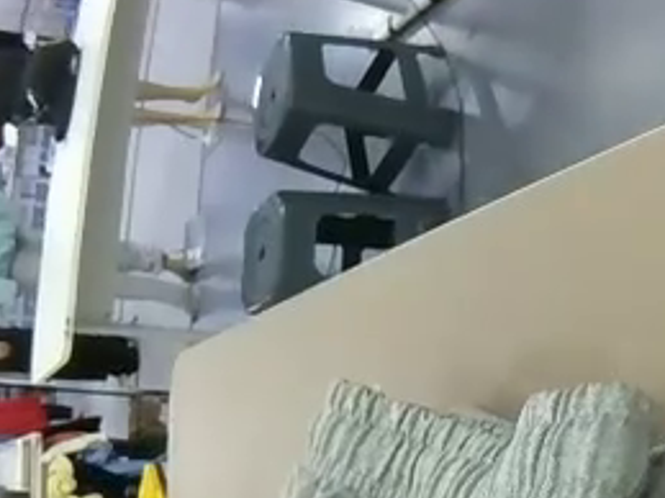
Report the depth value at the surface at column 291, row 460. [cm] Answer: roughly 56.2 cm
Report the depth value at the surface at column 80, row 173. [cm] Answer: roughly 177.2 cm
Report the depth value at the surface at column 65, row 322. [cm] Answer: roughly 171.2 cm
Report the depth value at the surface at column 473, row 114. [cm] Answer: roughly 206.1 cm
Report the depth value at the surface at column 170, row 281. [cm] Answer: roughly 413.7 cm
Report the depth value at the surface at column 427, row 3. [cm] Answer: roughly 228.2 cm
